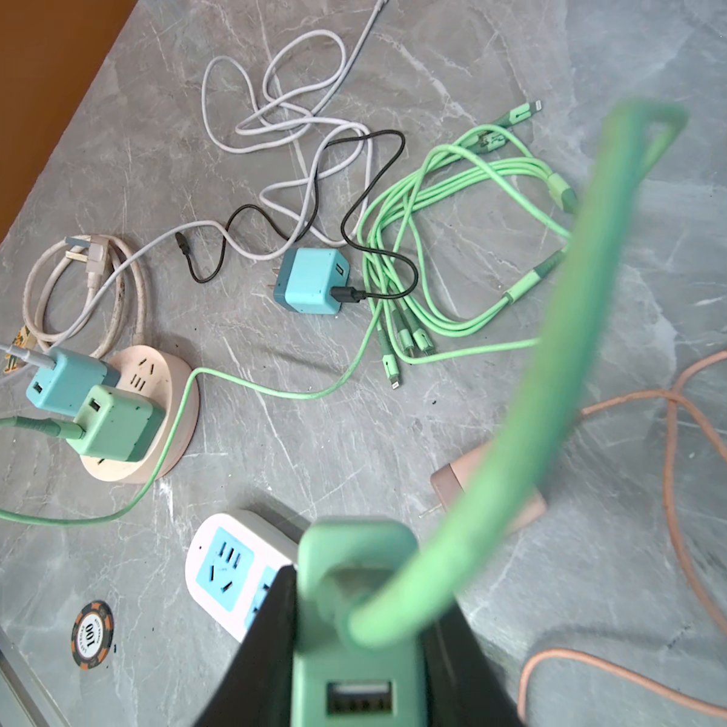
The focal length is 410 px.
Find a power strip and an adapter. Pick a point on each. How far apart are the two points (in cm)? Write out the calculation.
Power strip: at (238, 554), depth ~ 24.4 cm
Adapter: at (315, 271), depth ~ 28.7 cm
Gap across the image ~ 17.1 cm
Depth gap = 28.7 - 24.4 = 4.3 cm
Straight-line distance = sqrt(gap across the image**2 + depth gap**2) = sqrt(17.1**2 + 4.3**2) = 17.6 cm
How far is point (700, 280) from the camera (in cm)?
21.8
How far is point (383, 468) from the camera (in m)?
0.255
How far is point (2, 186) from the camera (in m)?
0.554
